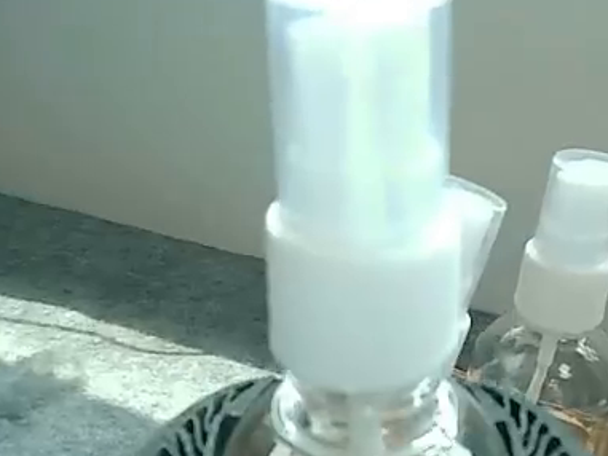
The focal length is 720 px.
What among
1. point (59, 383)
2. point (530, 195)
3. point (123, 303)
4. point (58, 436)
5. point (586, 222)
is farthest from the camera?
point (123, 303)

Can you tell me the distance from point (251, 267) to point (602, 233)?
0.290 meters

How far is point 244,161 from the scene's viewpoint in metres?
0.433

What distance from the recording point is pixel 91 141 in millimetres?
485

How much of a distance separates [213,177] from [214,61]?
70 millimetres

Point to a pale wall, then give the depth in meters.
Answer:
(110, 16), 0.444 meters

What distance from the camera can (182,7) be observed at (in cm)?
41.6

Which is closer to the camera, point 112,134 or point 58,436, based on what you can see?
point 58,436

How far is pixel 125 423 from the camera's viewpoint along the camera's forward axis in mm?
300

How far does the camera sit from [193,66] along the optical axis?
0.427m

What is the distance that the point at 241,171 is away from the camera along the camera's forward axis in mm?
436

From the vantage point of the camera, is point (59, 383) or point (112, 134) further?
point (112, 134)

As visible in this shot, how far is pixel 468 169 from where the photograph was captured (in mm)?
365

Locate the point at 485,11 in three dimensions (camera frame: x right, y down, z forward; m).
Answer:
(0.085, -0.102, 0.335)

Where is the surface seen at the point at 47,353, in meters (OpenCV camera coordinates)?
(-0.117, 0.058, 0.348)

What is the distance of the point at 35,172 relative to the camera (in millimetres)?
520

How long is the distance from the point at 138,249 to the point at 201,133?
81 millimetres
